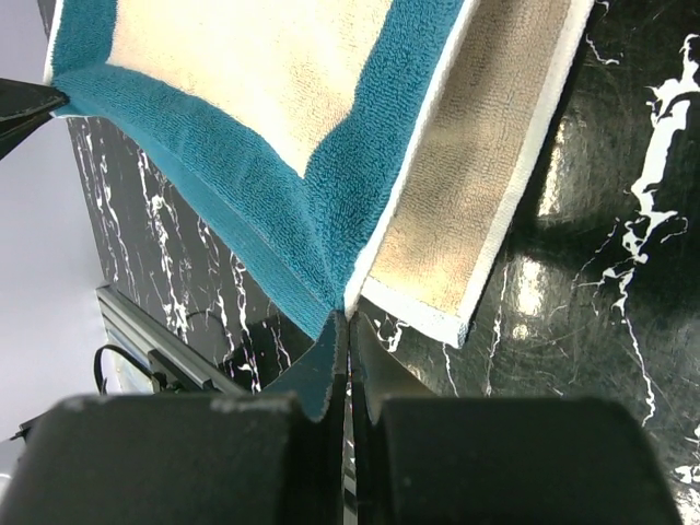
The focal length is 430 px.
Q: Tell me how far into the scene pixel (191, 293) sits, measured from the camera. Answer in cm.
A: About 40.9 cm from the camera.
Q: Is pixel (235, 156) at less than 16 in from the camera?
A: Yes
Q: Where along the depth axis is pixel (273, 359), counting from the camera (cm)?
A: 33.1 cm from the camera.
